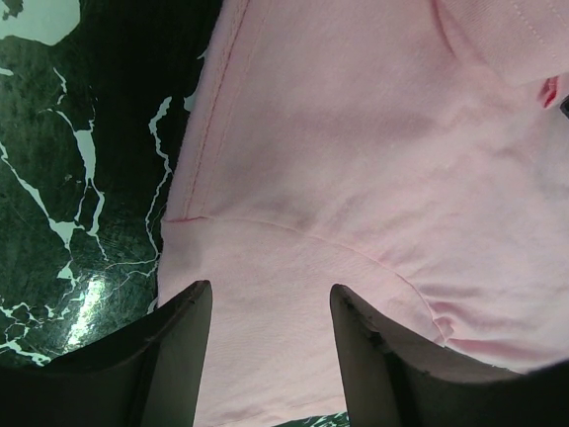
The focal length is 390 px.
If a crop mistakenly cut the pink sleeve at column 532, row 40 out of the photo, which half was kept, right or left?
left
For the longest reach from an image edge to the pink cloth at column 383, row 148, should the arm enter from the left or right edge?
left
